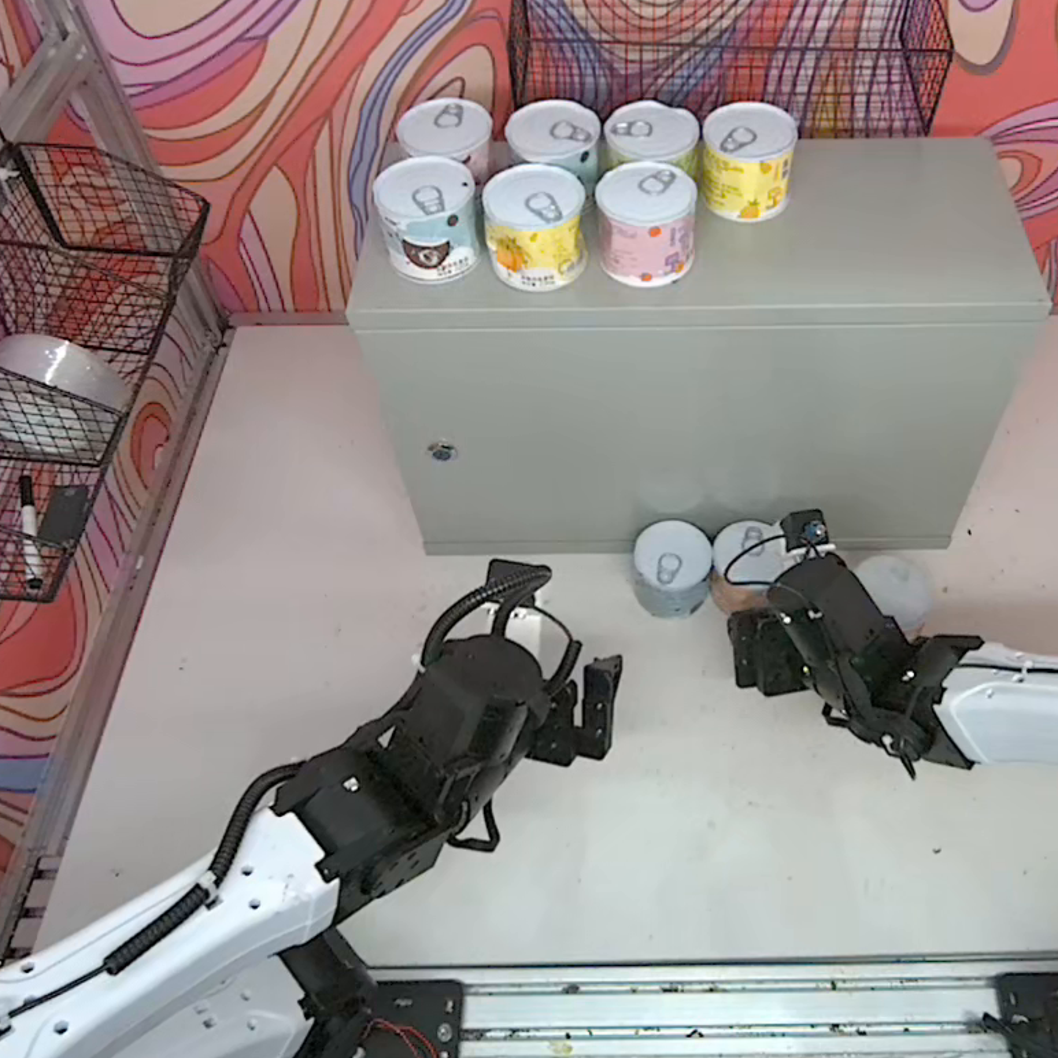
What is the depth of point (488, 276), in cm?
77.0
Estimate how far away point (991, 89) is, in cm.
105.4
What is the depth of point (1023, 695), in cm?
59.5
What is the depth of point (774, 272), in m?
0.786
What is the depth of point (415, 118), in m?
0.807
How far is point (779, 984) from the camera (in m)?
0.783
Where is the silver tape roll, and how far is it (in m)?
(45, 377), 0.747 m
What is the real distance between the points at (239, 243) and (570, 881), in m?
0.803
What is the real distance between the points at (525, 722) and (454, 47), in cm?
69.0
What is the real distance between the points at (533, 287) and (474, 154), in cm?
11.9
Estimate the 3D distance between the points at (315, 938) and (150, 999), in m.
0.209
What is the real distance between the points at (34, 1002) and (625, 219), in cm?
55.7
